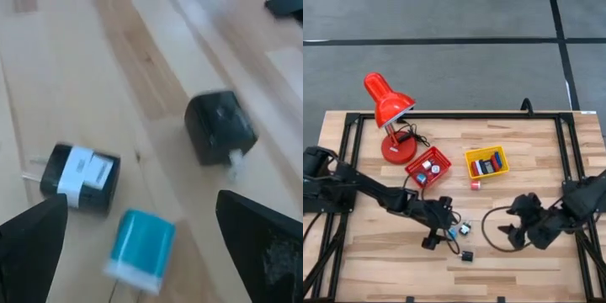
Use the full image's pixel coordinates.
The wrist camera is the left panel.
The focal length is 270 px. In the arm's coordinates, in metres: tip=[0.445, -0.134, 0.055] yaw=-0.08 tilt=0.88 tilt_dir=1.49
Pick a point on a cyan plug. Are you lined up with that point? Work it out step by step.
Cyan plug: pixel (139, 247)
Where the gripper would land if lowered vertically: (140, 225)
Gap right in the picture ≈ -0.001 m
Gap up in the picture ≈ -0.010 m
Picture right, in the arm's axes = (cos(yaw), sin(yaw)) = (cos(-0.08), sin(-0.08)) = (0.997, -0.080)
Picture up, in the arm's axes = (-sin(yaw), cos(yaw)) = (0.080, 0.997)
Move = gap right × picture right + gap up × picture up = -0.001 × (0.997, -0.080) + (-0.010) × (0.080, 0.997) = (-0.002, -0.010) m
New position = tip + move = (0.445, -0.134) + (-0.002, -0.010) = (0.443, -0.144) m
Length of the move = √((-0.002)² + (-0.010)²) = 0.010 m
Lined up (within 0.02 m)? 0.010 < 0.02, so yes
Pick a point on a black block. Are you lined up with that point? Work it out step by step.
Black block: pixel (219, 126)
Where the gripper would land if lowered vertically: (140, 225)
Gap right in the picture ≈ 0.049 m
Gap up in the picture ≈ 0.059 m
Picture right, in the arm's axes = (cos(yaw), sin(yaw)) = (cos(-0.08), sin(-0.08)) = (0.997, -0.080)
Picture up, in the arm's axes = (-sin(yaw), cos(yaw)) = (0.080, 0.997)
Move = gap right × picture right + gap up × picture up = 0.049 × (0.997, -0.080) + 0.059 × (0.080, 0.997) = (0.054, 0.055) m
New position = tip + move = (0.445, -0.134) + (0.054, 0.055) = (0.499, -0.079) m
Length of the move = √(0.054² + 0.055²) = 0.077 m
Lined up (within 0.02 m)? 0.077 ≥ 0.02, so no
